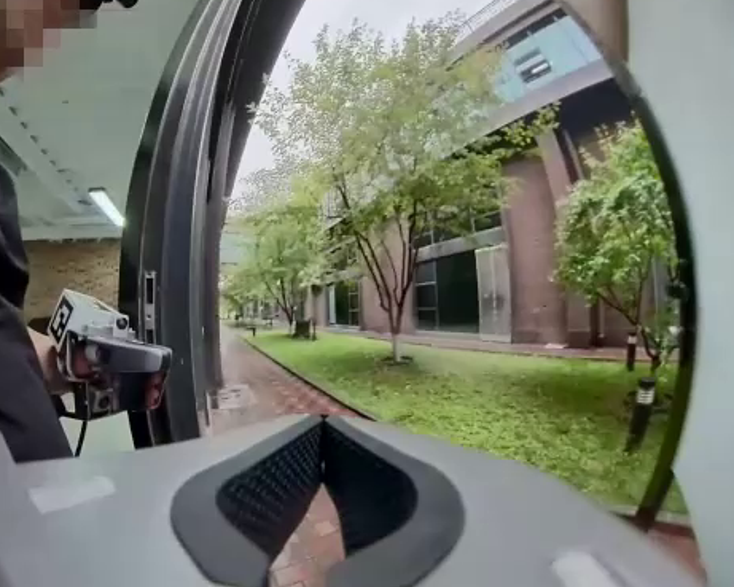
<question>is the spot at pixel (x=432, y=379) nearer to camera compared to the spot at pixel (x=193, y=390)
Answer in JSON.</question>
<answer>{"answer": false}</answer>
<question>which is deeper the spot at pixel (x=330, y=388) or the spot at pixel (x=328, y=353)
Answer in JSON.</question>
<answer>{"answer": "spot at pixel (x=328, y=353)"}</answer>
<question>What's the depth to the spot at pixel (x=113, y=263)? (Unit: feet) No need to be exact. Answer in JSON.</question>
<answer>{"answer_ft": 8}</answer>
